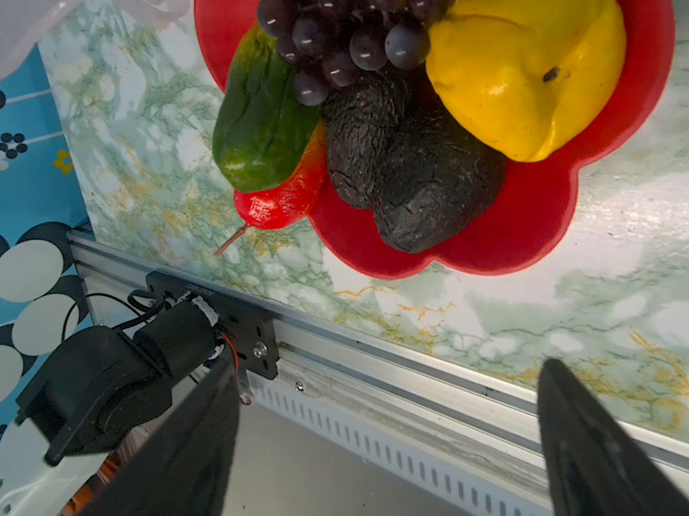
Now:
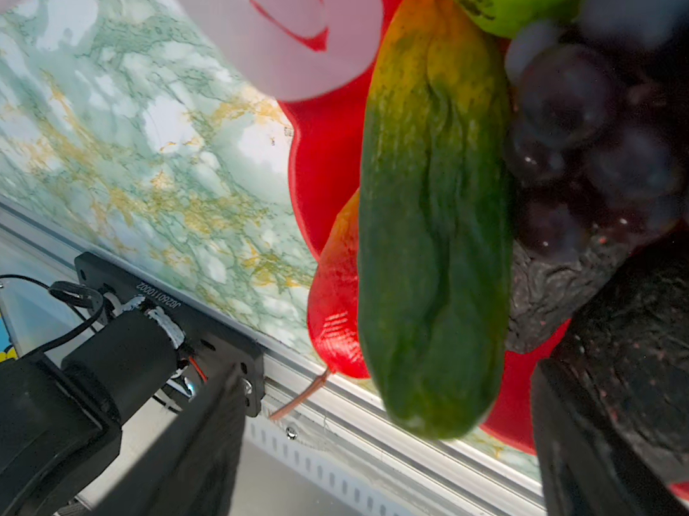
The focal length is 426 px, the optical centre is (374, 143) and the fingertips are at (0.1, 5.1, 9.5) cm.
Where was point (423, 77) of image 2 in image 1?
[254, 36]
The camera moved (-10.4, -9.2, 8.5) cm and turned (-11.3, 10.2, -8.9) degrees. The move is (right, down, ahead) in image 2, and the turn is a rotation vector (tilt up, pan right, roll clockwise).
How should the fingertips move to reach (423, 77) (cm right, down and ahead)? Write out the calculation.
In image 1: (254, 36)
Lens distortion: small
Corrected for the turn = (254, 36) rotated by (11.3, -10.2, 8.9) degrees = (182, -98)
Shift in x = 182 − 423 = -241 px
Pixels from centre = 182 − 374 = -192 px
Depth = (focal length × move right − pixels from centre × move ahead) ÷ shift = (426 × (-10.4) − (-192) × 8.5) ÷ (-241) = (-4430.4 − (-1632)) ÷ (-241) = -2798.4 ÷ (-241) = 11.6 cm
Right of the camera = (x − centre x) × depth ÷ focal length = (423 − 374) × 11.6 ÷ 426 = 1.3 cm
Down from the camera = (y − centre y) × depth ÷ focal length = (77 − 143) × 11.6 ÷ 426 = -1.8 cm
Offset = (right, down, depth) − fingertips = (1.3, -1.8, 11.6) − (0.1, 5.1, 9.5) = (1.2, -6.9, 2.1) cm
Between the fingers? no
